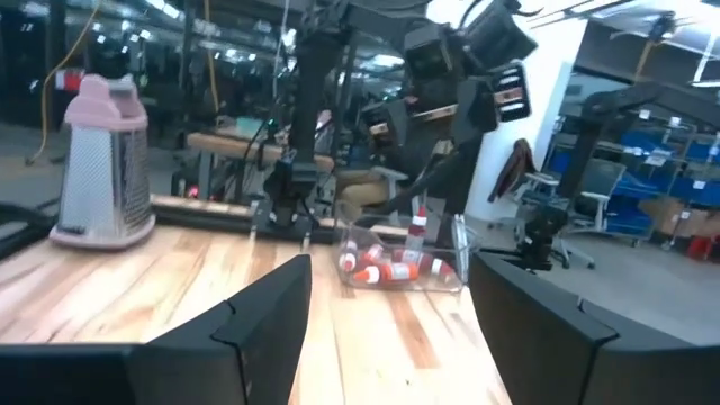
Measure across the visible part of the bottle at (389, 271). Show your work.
True size ≈ 11.2 cm
Endpoints: (353, 274), (417, 270)
Size in the image = √((417 − 353)² + (274 − 270)²) = 64 px
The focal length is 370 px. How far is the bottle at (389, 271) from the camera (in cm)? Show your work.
Depth = focal length × true size / size in the image = 370 × 11.2 / 64 = 64.8 cm
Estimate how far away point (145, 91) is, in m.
4.280
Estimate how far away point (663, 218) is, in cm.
500.3
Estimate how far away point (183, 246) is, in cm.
63.4
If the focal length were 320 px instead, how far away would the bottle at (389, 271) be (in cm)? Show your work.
Depth = focal length × true size / size in the image = 320 × 11.2 / 64 = 56.0 cm
